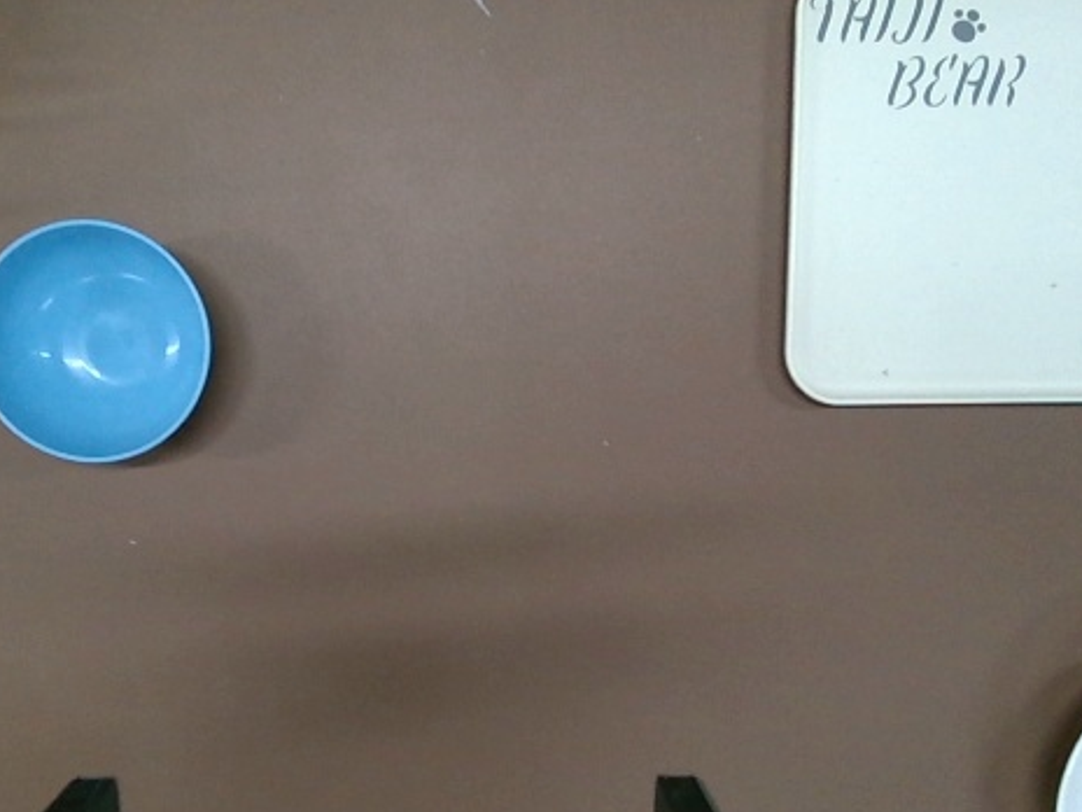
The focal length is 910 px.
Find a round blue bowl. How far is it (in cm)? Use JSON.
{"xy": [92, 339], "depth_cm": 53.7}
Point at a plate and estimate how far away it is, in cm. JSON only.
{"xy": [987, 187], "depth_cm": 54.3}
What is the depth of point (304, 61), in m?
0.528
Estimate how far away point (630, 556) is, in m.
0.568
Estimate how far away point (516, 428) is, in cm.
55.7
